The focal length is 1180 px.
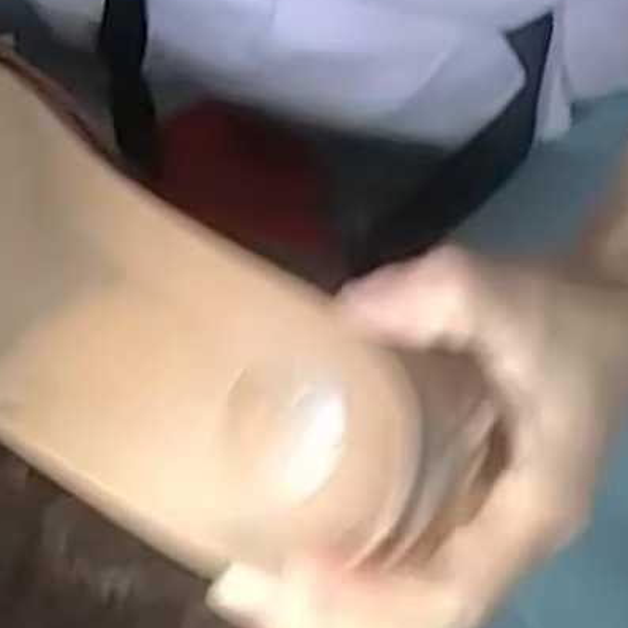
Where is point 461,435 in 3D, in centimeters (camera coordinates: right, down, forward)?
(3.5, 2.9, 29.2)

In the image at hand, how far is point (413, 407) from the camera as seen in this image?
0.28 m

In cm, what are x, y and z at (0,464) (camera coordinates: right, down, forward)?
(-27.8, 13.3, 105.4)

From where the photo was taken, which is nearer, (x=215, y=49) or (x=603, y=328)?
(x=603, y=328)

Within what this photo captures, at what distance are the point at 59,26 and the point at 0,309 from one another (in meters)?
0.23

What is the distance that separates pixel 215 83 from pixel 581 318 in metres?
0.25

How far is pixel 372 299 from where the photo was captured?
0.29 m

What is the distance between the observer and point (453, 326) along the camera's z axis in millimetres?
291

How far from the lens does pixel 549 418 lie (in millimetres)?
311

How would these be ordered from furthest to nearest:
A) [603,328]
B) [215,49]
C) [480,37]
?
[215,49] > [480,37] > [603,328]

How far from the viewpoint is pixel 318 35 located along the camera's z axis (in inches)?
17.89

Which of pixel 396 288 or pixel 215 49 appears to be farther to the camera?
pixel 215 49

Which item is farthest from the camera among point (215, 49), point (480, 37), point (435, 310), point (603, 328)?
point (215, 49)

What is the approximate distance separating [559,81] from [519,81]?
0.02 m

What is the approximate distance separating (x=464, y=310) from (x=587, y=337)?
43 millimetres

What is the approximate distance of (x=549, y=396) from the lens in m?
0.31

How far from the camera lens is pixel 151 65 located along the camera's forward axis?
0.51 metres

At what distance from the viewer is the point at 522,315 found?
0.30m

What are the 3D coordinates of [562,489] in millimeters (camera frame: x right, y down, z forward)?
(62, 44, 306)

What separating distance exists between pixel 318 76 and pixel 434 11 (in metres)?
0.07

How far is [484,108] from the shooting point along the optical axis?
1.592ft

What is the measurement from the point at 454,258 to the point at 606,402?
0.07 metres
